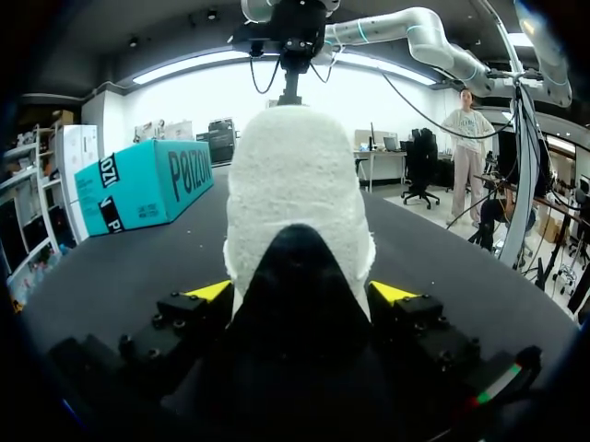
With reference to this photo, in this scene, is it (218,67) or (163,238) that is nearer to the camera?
(163,238)

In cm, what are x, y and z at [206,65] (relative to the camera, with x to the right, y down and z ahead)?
(-149.2, -244.2, 215.5)

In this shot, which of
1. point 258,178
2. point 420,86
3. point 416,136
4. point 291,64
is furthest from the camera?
point 420,86

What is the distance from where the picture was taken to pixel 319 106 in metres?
2.845

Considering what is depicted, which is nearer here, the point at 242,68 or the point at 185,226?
the point at 185,226

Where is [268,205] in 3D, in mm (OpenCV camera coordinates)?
(-12, -4, 78)

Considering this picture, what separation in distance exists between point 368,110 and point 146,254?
3.750 m

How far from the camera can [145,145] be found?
0.242 metres

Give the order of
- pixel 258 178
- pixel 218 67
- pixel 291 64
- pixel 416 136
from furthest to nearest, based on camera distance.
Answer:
pixel 218 67 > pixel 416 136 > pixel 291 64 > pixel 258 178

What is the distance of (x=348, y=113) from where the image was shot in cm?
297.2

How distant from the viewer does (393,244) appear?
196 millimetres

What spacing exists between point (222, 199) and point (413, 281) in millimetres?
419

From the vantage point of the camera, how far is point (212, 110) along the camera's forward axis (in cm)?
252.4

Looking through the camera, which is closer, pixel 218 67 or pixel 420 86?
pixel 218 67

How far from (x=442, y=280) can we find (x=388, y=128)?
3.880 meters

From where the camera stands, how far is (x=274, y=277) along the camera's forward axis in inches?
2.74

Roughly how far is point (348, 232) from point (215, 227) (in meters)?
0.243

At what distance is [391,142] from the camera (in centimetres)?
297.8

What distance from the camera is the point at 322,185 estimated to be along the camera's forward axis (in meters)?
0.078

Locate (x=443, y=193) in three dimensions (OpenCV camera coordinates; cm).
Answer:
(276.8, -43.8, 292.7)

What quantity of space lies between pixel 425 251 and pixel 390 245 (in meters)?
0.041

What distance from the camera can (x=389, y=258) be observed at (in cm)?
17.2
